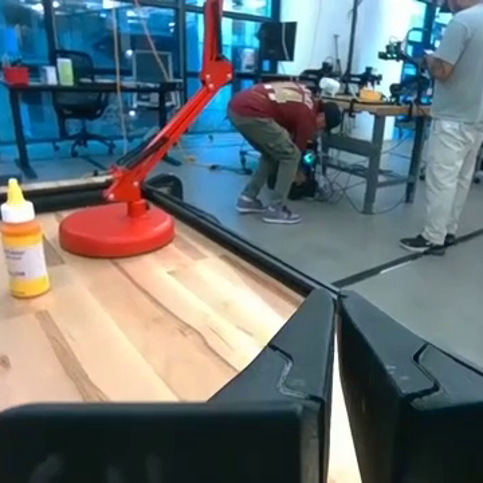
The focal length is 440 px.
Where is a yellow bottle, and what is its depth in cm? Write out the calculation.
Position in the image: (22, 230)
Edge pixels: (12, 178), (32, 295)
Apparent size = sqrt((32 - 12)^2 + (295 - 178)^2) = 119 px
Real size: about 11.8 cm
Distance from the camera = focal length * real size / apparent size = 440 * 11.8 / 119 = 43.6 cm
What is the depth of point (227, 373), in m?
0.364
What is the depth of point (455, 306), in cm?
197.5
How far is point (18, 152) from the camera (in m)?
3.402
